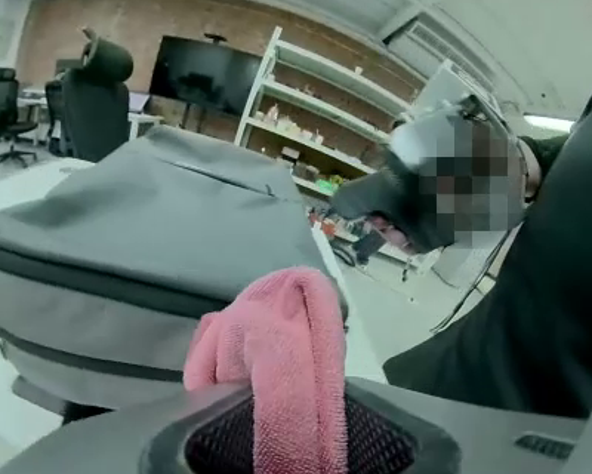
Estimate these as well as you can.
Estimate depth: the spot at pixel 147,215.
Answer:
6.6 inches
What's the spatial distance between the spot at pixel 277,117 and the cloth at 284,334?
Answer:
105.2 inches
